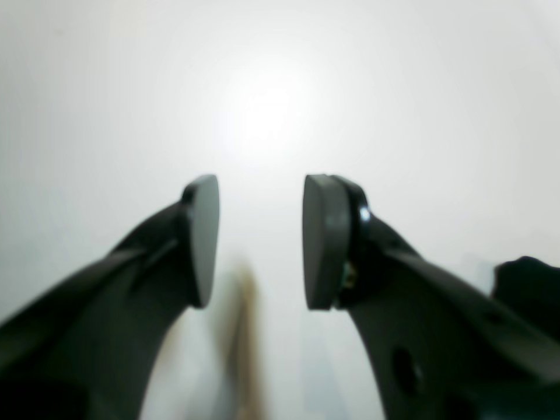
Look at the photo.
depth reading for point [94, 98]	17.9 centimeters
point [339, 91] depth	20.8 centimeters
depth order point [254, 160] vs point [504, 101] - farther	point [504, 101]
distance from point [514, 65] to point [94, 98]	28.7 centimeters
